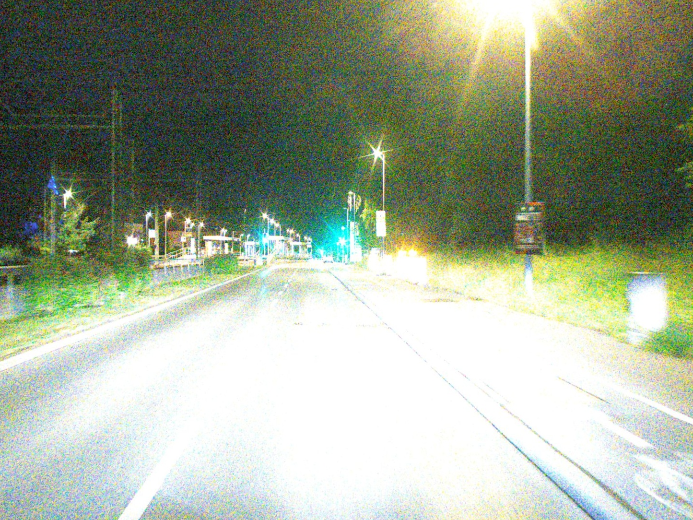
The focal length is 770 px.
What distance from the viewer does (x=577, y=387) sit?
8.48 meters

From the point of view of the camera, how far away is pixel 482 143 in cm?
4771

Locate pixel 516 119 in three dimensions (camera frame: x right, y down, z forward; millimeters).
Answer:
(10422, -8240, 47851)

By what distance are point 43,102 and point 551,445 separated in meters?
60.1

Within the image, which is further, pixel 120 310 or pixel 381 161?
pixel 381 161

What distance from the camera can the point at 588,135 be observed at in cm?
3471

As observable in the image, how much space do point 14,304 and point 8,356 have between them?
5.25 metres

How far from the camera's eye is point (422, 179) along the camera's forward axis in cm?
7136

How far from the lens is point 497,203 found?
161 feet

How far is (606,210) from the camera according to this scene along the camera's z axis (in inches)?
1281

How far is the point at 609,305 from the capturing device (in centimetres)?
1414

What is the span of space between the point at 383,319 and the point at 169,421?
1137cm

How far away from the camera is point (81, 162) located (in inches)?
2795

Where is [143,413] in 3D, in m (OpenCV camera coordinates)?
(-1.92, 1.38, 7.27)

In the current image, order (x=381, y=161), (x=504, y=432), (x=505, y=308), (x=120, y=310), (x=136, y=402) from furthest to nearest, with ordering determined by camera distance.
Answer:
1. (x=381, y=161)
2. (x=505, y=308)
3. (x=120, y=310)
4. (x=136, y=402)
5. (x=504, y=432)

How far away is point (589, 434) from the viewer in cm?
616

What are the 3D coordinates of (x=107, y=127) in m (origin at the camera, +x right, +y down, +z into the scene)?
(-7.63, -4.03, 24.42)

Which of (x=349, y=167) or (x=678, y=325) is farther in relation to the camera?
(x=349, y=167)

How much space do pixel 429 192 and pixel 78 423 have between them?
6607 centimetres

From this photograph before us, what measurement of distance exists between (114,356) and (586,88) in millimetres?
42720

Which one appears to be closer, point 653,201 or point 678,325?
point 678,325

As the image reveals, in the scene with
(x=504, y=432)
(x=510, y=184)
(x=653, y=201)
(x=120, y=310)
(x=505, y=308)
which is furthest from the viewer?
(x=510, y=184)

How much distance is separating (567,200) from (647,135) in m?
4.18
